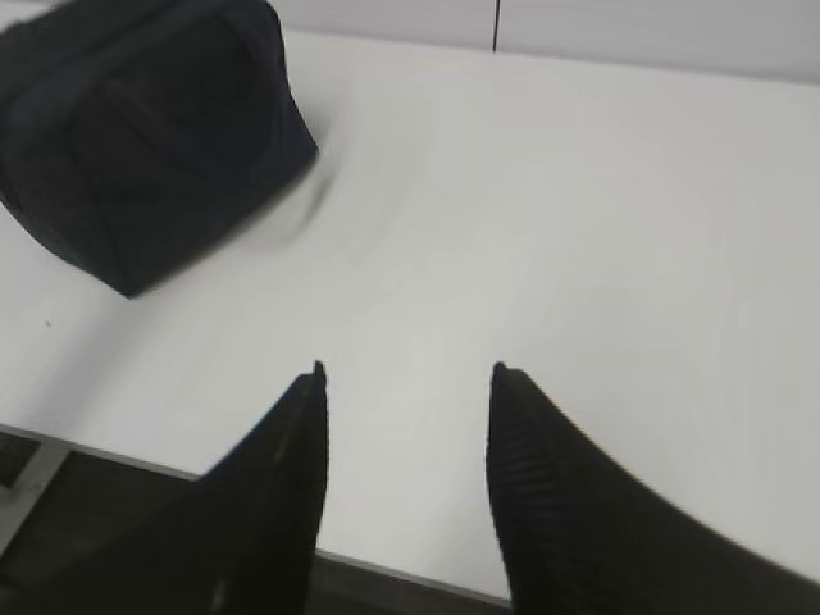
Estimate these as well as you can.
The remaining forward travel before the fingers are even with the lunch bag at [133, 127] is 33.3 centimeters.
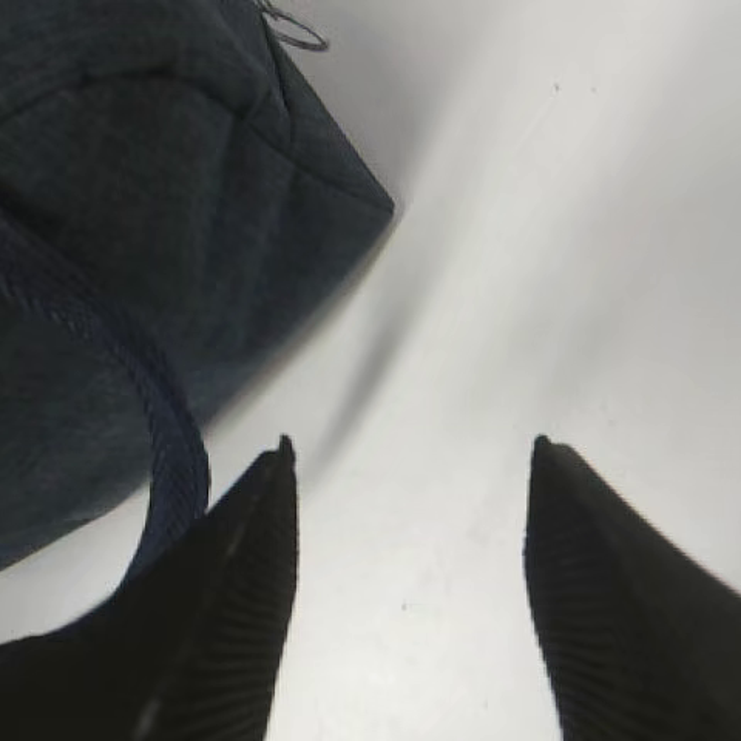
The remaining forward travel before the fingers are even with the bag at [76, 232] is 5.2 centimeters.
